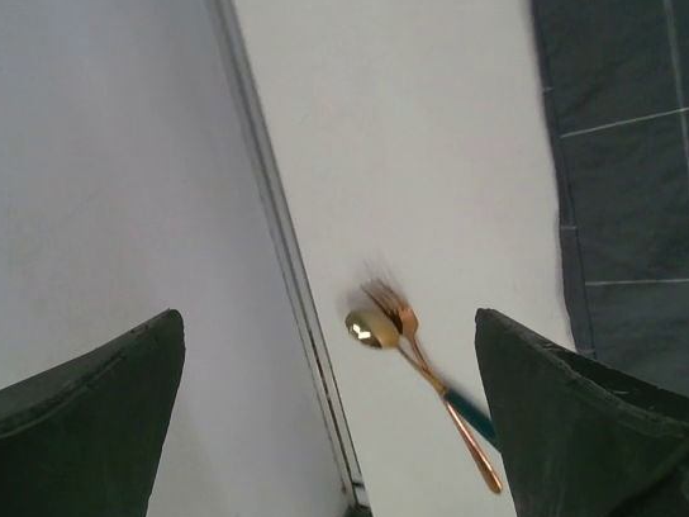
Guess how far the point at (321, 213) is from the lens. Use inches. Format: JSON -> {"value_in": 16.5}
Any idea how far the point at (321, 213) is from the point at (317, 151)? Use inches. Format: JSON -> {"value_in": 2.0}
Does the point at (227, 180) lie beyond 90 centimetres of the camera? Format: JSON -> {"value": false}
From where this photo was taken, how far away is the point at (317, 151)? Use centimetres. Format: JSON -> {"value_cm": 40.2}
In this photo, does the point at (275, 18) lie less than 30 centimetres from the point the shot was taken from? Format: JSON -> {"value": false}
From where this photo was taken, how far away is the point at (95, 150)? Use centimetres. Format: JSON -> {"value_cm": 35.4}
